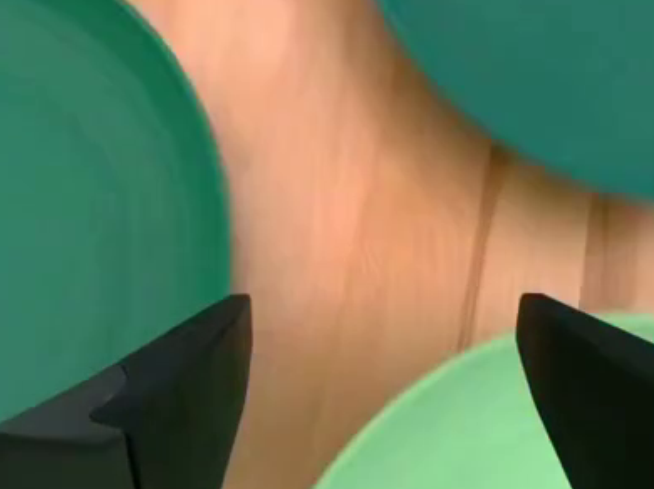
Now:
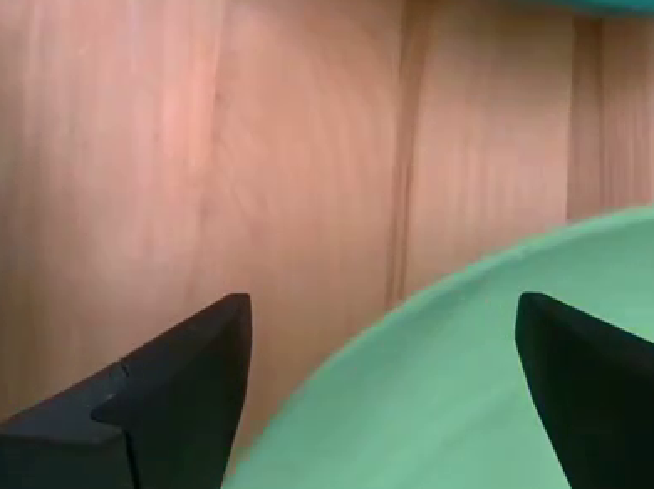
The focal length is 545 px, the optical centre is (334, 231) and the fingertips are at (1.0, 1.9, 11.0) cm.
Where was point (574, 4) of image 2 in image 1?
[583, 185]
